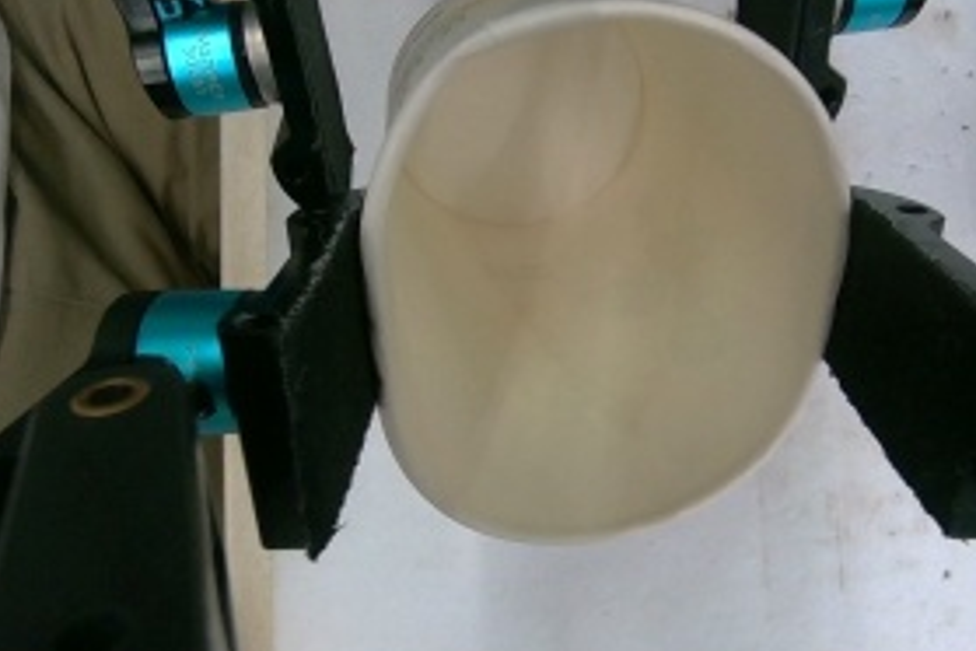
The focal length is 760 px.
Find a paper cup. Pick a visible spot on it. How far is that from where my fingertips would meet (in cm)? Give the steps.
Where the fingertips would meet: at (604, 341), depth: about 11.2 cm
Paper cup: at (603, 225), depth: about 16.1 cm
Forward = object depth - fingertip depth = 16.1 - 11.2 = 4.9 cm
Right of the fingertips: about 0.4 cm
Down from the fingertips: about -2.1 cm
Total distance = sqrt(forward^2 + right^2 + down^2) = sqrt(4.9^2 + 0.4^2 + (-2.1)^2) = 5.3 cm
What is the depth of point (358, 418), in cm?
9.3
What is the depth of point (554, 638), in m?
0.22
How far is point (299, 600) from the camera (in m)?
0.21
